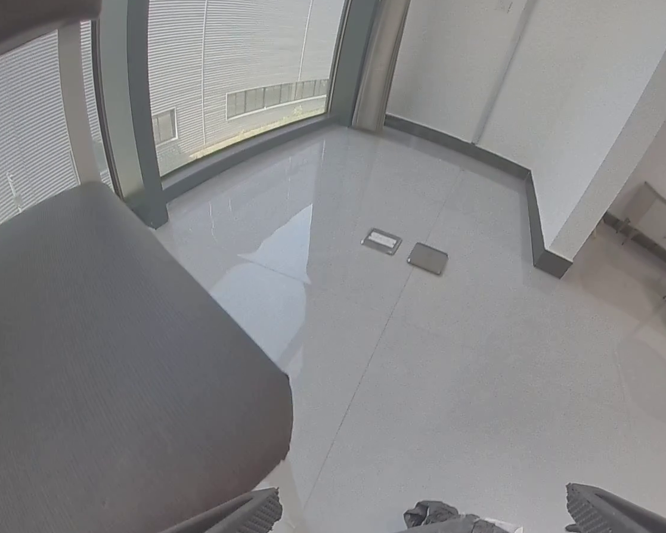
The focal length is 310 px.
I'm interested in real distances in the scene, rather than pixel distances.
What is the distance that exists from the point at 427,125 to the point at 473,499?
2306mm

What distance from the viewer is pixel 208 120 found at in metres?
1.24

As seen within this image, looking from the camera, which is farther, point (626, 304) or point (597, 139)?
point (626, 304)

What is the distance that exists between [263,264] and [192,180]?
1.765 ft

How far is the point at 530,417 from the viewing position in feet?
1.86

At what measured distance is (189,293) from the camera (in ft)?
0.62

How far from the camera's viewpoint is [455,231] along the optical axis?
118.8 cm

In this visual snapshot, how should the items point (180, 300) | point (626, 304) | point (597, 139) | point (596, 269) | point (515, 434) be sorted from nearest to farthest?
point (180, 300) → point (515, 434) → point (597, 139) → point (626, 304) → point (596, 269)

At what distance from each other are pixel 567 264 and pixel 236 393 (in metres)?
1.30

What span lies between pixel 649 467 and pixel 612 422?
0.604 feet

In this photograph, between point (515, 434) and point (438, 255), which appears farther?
point (438, 255)

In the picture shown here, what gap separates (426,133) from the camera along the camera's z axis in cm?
215.6

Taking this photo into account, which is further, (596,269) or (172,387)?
(596,269)

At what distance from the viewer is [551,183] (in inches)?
52.35

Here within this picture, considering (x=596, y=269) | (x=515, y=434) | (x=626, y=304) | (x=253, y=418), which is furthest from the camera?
(x=596, y=269)

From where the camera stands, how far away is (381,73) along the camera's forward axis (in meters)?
1.81

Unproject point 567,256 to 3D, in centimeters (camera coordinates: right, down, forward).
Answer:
(91.1, -8.4, 101.0)

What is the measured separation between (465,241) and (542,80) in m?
1.47

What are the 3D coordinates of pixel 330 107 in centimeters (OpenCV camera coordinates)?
(-5.2, -105.8, 204.2)

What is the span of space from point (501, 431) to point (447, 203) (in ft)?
3.55

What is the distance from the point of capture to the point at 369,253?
988 mm

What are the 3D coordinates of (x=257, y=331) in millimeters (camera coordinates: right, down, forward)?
(-178, 146, 721)

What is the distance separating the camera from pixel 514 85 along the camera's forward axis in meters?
1.73
